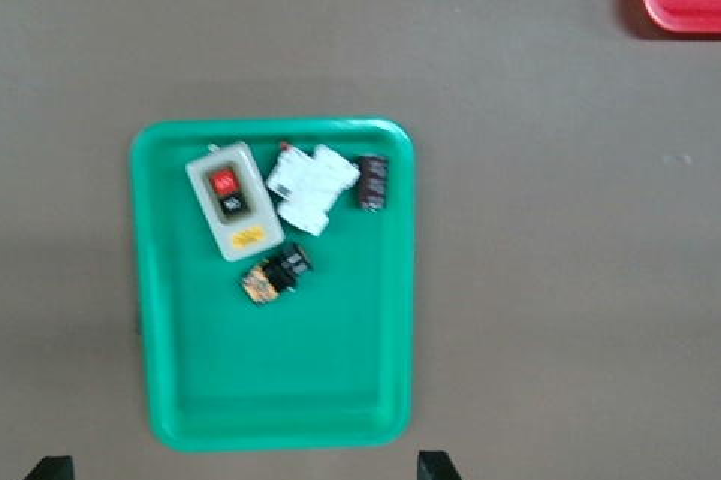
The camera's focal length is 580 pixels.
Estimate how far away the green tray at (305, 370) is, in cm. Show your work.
Physical size ≈ 33.1 cm
Edge pixels: (271, 120), (276, 448)
Size in pixels = √((276 - 271)² + (448 - 120)²) = 328 px
Depth = focal length · physical size / size in pixels = 580 · 33.1 / 328 = 58.5 cm
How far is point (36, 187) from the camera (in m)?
0.565
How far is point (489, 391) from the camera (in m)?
0.622
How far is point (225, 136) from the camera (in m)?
0.543
